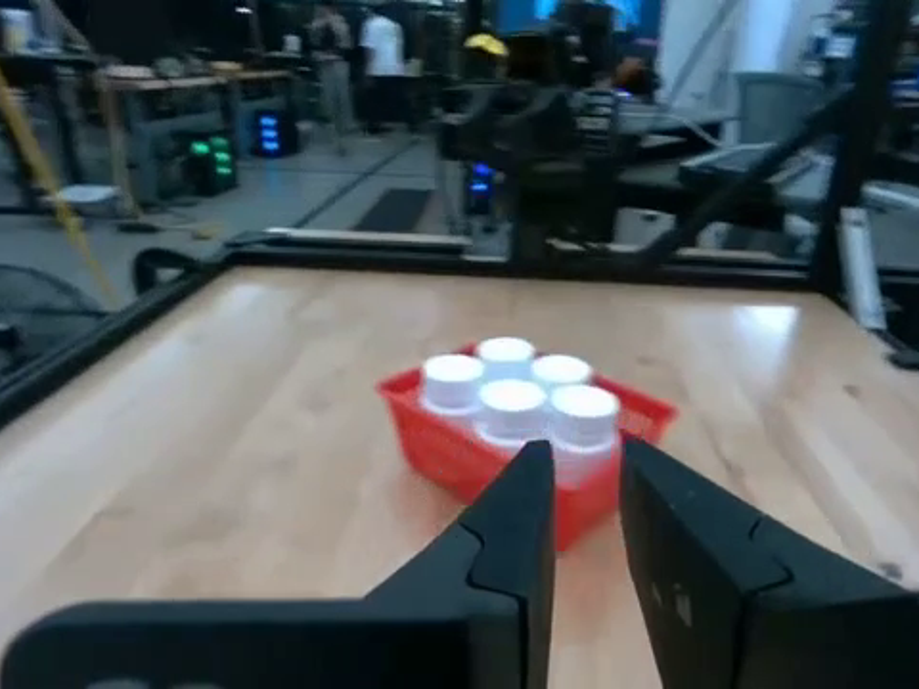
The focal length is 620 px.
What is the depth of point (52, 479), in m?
0.37
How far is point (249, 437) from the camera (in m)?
0.42
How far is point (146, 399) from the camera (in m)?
0.46
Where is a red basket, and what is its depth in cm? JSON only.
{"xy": [462, 462], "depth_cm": 34.7}
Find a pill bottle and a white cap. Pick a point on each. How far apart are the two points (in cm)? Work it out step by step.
Pill bottle: pixel (508, 353), depth ≈ 39.0 cm
White cap: pixel (452, 372), depth ≈ 36.9 cm
Difference across the image ≈ 3.4 cm
Depth difference = 39.0 - 36.9 = 2.1 cm
Distance = √(difference across the image² + depth difference²) = √(3.4² + 2.1²) = 4.0 cm
